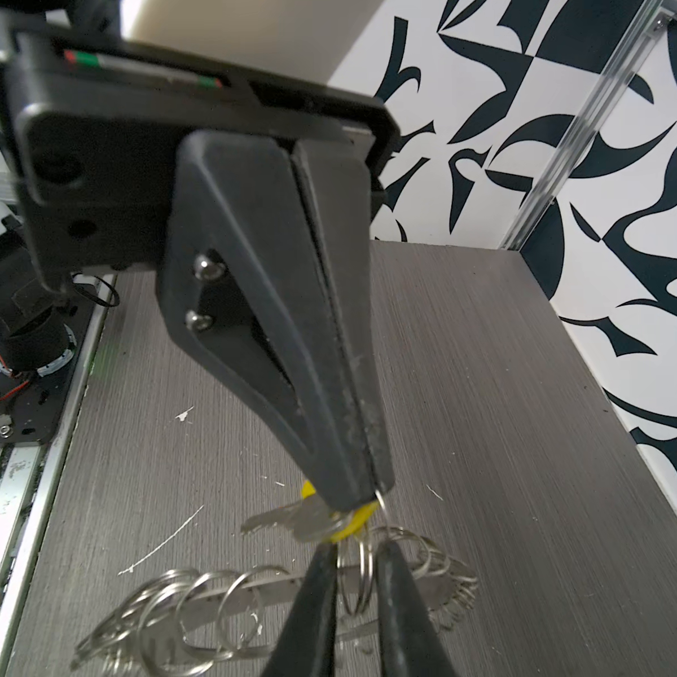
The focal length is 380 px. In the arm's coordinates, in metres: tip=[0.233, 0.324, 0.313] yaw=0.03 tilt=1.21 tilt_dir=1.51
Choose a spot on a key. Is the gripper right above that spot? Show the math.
Key: pixel (354, 523)
Where the gripper would land: (271, 661)
Error right in the picture ≈ -0.002 m
Error up in the picture ≈ 0.005 m
Picture right, in the arm's axes = (cos(yaw), sin(yaw)) = (cos(0.03), sin(0.03)) = (1.000, 0.030)
Picture up, in the arm's axes = (-sin(yaw), cos(yaw)) = (-0.030, 1.000)
Move = error right × picture right + error up × picture up = -0.002 × (1.000, 0.030) + 0.005 × (-0.030, 1.000) = (-0.002, 0.005) m
Goal = tip + move = (0.233, 0.324) + (-0.002, 0.005) = (0.231, 0.329) m
Length of the move = √((-0.002)² + 0.005²) = 0.005 m
Lined up (within 0.02 m)? 0.005 < 0.02, so yes
